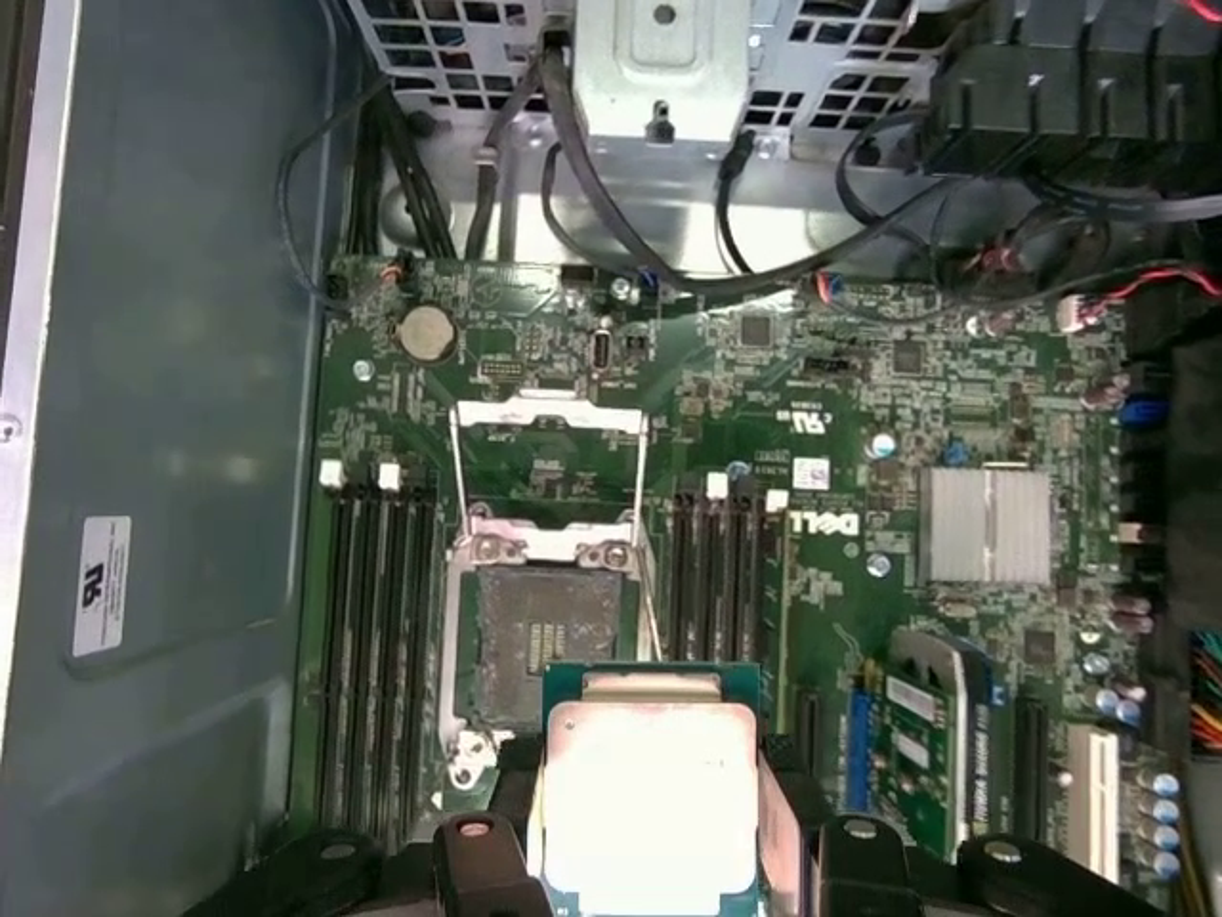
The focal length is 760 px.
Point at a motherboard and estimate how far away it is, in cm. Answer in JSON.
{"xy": [579, 463], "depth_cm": 28.1}
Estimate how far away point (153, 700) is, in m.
0.190
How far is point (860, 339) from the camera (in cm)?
28.6
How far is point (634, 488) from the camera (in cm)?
28.1
